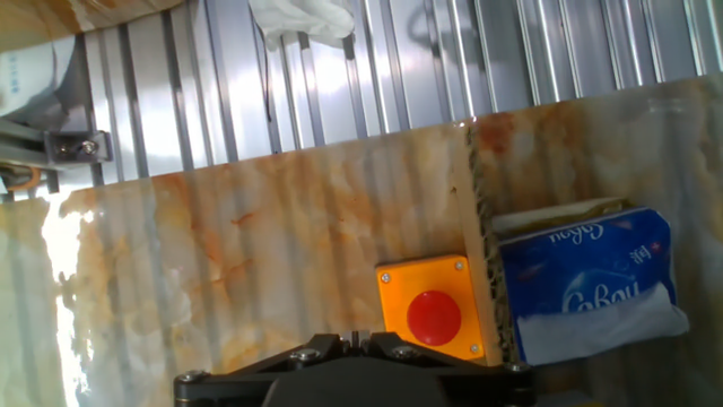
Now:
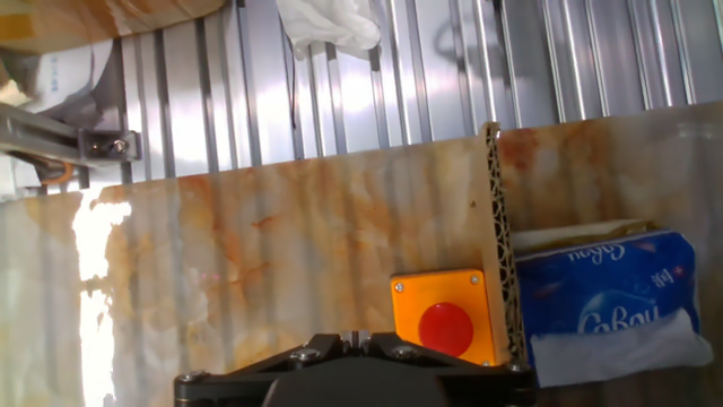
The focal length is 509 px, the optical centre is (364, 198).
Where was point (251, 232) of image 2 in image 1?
[231, 229]
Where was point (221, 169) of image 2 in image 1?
[197, 166]
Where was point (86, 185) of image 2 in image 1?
[55, 190]
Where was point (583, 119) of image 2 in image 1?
[557, 100]
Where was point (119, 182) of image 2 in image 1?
[90, 185]
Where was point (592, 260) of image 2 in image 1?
[572, 241]
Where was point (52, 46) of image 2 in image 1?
[10, 45]
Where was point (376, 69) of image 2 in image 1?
[351, 57]
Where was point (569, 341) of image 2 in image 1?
[554, 321]
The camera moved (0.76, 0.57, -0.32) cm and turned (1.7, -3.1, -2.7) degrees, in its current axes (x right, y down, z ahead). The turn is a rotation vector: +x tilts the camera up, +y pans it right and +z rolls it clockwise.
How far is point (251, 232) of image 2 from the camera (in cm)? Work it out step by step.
Match in image 1: (231, 229)
Lens distortion: small
Corrected for the turn = (231, 229) rotated by (-1.7, 3.1, 2.7) degrees = (258, 238)
Parallax in x = 258 − 251 = 7 px, too small to triangulate
Depth ≈ 46.6 cm
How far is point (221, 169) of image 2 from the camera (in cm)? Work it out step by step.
Match in image 1: (197, 166)
Lens distortion: small
Corrected for the turn = (197, 166) rotated by (-1.7, 3.1, 2.7) degrees = (229, 174)
Parallax in x = 229 − 221 = 8 px, too small to triangulate
Depth ≈ 47.3 cm
